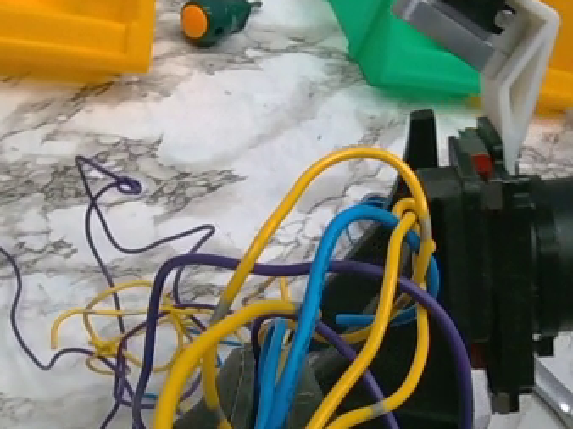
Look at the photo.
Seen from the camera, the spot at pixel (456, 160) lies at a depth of 21 centimeters.
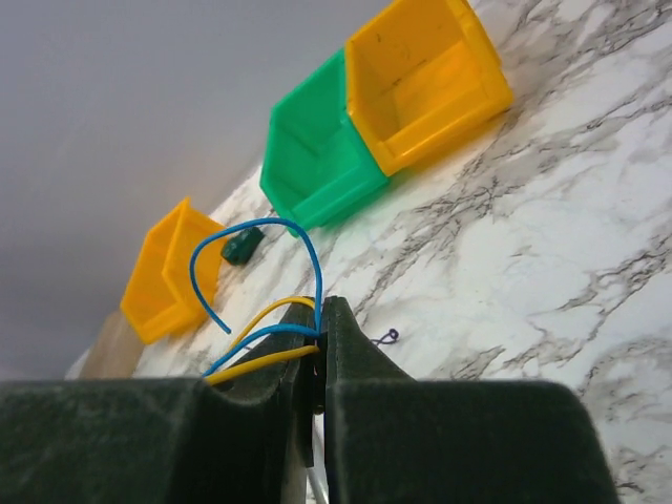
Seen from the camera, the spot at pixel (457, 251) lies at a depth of 31 centimeters.
